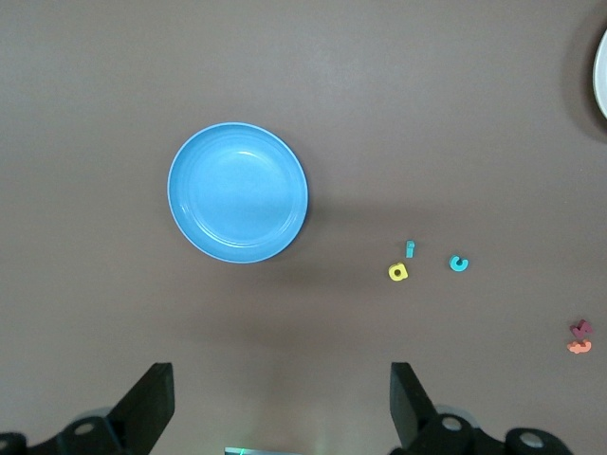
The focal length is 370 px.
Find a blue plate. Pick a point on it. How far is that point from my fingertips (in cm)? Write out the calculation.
Where the fingertips would meet: pixel (283, 370), depth ≈ 16.4 cm
Blue plate: pixel (238, 192), depth ≈ 53.1 cm
Forward = object depth - fingertip depth = 53.1 - 16.4 = 36.7 cm
Right of the fingertips ≈ -8.8 cm
Down from the fingertips ≈ -11.8 cm
Straight-line distance = √(forward² + right² + down²) = √(36.7² + (-8.8)² + (-11.8)²) = 39.5 cm
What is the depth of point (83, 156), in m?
0.537
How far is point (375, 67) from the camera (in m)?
0.479
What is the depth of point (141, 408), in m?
0.122
